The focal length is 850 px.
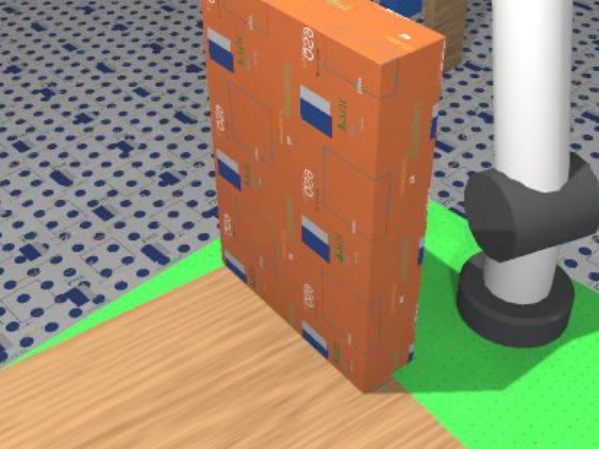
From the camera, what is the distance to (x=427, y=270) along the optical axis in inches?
31.35

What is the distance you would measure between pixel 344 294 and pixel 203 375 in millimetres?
144

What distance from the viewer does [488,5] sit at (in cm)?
269.5

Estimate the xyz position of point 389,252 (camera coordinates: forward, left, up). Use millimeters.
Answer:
(605, -63, -20)

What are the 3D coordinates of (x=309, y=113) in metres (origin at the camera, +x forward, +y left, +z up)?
(0.578, -0.007, 0.076)

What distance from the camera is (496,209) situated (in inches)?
25.81

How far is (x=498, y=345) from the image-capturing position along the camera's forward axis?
0.726 m

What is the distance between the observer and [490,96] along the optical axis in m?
2.268

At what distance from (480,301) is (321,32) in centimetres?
29.6

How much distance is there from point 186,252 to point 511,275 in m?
1.173

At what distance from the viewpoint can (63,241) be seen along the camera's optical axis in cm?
182.6

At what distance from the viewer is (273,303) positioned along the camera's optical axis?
2.462 feet

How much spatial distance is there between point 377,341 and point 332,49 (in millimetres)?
241

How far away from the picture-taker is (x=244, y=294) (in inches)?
30.38

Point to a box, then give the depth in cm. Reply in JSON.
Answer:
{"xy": [322, 154], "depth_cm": 58.6}
